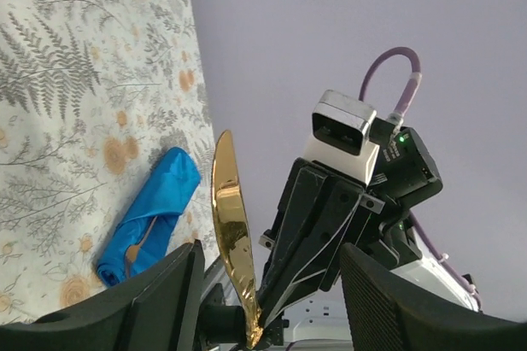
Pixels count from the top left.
remaining stroke from fingertips to the golden utensil seen at <233, 260> (centimeters) ... 0.7
the blue napkin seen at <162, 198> left-right relation to gripper ... left
fingertips to the blue napkin along approach axis (centimeters) ... 24.3
